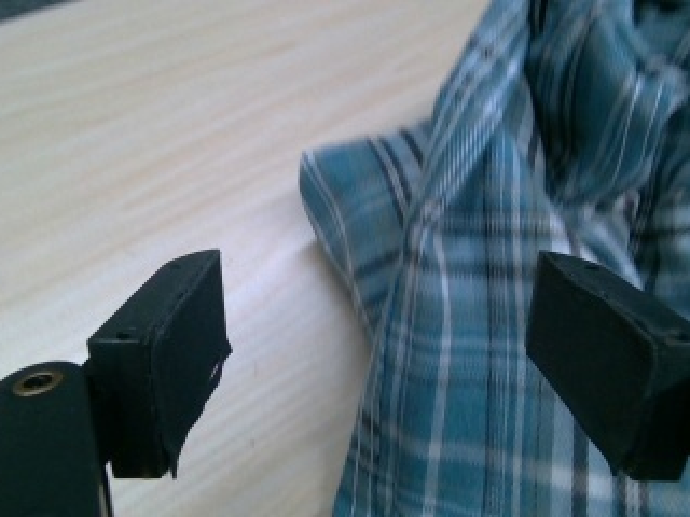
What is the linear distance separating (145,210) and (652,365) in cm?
21.7

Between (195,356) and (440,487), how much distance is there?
11.7cm

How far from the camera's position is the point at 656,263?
0.223 m

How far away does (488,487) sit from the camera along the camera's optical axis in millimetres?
163

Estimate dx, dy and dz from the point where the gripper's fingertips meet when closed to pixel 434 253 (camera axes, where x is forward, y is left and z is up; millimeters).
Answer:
(71, -27, 10)

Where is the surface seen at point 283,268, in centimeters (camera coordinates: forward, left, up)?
(21.5, 2.8, -0.4)

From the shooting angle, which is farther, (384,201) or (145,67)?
(145,67)

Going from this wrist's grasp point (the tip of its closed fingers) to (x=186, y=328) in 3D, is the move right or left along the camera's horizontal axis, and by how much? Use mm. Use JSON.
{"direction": "left", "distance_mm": 35}

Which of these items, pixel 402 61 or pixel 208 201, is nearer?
pixel 208 201

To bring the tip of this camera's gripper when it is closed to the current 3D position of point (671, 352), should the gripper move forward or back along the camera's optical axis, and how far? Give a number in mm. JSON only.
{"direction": "back", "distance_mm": 46}

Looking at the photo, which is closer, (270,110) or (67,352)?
(67,352)

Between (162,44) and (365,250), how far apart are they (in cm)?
20.5

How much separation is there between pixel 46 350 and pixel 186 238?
74mm

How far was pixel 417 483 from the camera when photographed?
162 millimetres

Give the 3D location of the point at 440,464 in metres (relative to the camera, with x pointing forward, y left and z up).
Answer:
(0.164, -0.034, -0.072)

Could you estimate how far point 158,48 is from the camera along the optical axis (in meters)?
0.289

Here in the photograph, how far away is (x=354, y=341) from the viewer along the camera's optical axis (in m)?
0.198

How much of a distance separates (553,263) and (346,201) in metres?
0.117

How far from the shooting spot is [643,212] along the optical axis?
233 mm

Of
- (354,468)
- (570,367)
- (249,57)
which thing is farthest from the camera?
(249,57)

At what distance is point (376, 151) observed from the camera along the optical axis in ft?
0.671

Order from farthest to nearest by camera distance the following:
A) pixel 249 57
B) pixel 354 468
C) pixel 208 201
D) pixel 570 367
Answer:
1. pixel 249 57
2. pixel 208 201
3. pixel 354 468
4. pixel 570 367

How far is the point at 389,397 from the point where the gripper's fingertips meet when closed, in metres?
0.073

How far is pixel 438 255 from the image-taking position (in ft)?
0.610

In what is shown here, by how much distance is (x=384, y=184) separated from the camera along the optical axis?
0.656ft

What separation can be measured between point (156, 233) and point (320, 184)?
0.083 meters

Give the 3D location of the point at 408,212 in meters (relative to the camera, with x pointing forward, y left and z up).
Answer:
(0.189, -0.025, 0.019)
